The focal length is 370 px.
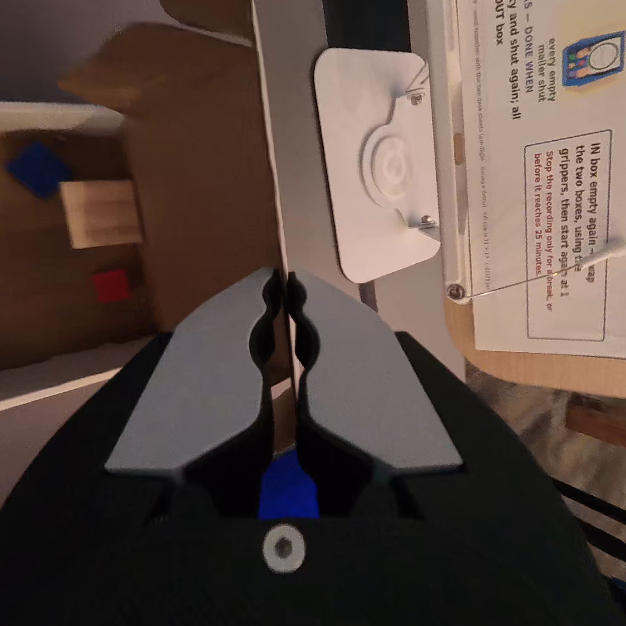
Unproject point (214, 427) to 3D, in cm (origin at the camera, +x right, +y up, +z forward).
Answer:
(-2.0, -2.2, 7.2)

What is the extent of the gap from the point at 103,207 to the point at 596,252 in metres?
0.29

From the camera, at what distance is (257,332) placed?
9.8 cm

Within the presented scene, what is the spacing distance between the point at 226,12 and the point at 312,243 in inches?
9.32

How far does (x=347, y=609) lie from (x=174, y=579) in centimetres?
2.2

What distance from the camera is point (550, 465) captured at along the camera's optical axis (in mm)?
2675

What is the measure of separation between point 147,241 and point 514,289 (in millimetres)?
248

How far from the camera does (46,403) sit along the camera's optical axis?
0.24 m

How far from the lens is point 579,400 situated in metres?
2.70

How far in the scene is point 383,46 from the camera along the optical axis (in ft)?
1.20

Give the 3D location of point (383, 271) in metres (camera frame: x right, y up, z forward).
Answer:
(0.078, 0.049, 0.414)

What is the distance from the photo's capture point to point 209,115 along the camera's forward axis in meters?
0.15

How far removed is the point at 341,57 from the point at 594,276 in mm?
280

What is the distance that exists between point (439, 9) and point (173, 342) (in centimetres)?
24.4

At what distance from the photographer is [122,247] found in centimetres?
25.3

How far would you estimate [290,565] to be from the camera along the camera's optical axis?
5.3 cm

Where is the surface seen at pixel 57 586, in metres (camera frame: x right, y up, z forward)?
(-0.033, -0.035, 0.047)

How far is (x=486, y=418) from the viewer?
7.7cm
